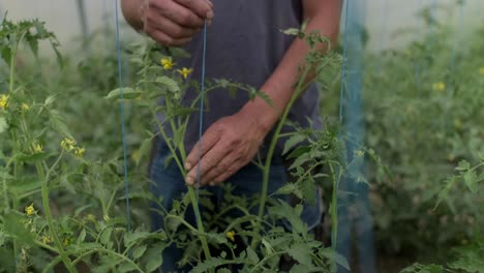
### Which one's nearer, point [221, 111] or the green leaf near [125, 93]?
The green leaf near [125, 93]

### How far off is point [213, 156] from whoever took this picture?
1.96 m

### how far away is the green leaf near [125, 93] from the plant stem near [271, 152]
0.36 m

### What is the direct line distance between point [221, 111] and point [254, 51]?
0.14 m

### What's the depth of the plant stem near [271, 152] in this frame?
2.01 m

